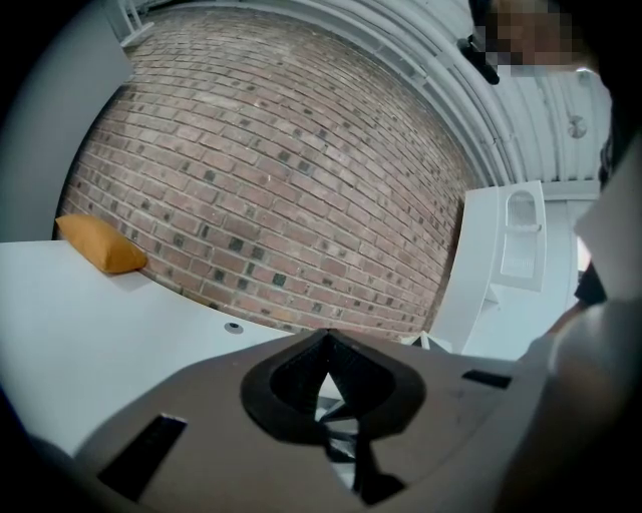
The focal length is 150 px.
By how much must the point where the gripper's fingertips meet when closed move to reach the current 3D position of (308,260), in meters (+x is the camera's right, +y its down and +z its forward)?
(-0.058, -0.036, 0.430)

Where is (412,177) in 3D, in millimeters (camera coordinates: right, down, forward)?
(483, -415, 686)

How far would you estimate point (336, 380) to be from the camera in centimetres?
8.5

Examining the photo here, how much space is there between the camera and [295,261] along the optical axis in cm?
52.4

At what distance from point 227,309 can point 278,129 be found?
0.673 metres

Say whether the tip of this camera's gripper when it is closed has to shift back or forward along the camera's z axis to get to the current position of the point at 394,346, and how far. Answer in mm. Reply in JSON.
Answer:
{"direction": "back", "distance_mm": 37}

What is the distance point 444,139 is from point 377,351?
1.516m

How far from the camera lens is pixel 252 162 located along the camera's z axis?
0.440 m

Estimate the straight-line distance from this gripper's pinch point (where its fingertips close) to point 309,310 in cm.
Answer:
48.1

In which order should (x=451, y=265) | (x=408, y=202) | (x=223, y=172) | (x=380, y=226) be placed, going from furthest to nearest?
1. (x=451, y=265)
2. (x=408, y=202)
3. (x=380, y=226)
4. (x=223, y=172)

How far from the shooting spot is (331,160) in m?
0.531

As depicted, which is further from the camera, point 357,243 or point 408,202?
point 408,202

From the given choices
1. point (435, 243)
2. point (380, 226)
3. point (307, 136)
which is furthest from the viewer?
point (435, 243)

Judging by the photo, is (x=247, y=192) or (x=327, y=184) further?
(x=327, y=184)

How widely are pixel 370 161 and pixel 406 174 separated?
238 millimetres

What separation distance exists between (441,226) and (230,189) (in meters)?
1.129

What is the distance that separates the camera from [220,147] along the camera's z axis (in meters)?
0.394

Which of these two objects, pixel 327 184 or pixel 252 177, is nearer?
pixel 252 177

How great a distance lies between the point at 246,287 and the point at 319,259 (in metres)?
0.276

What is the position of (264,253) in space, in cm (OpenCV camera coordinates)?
(-19.5, -0.4, 48.7)

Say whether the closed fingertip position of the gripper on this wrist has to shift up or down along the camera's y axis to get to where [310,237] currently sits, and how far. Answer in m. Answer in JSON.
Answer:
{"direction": "up", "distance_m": 0.115}

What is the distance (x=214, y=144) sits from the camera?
38.4 cm

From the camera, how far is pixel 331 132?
51.8 centimetres

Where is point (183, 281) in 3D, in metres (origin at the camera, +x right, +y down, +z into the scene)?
(-0.467, 0.087, 0.397)

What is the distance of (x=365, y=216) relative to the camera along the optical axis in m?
0.604

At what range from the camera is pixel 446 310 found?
73.1cm

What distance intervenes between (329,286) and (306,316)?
0.148m
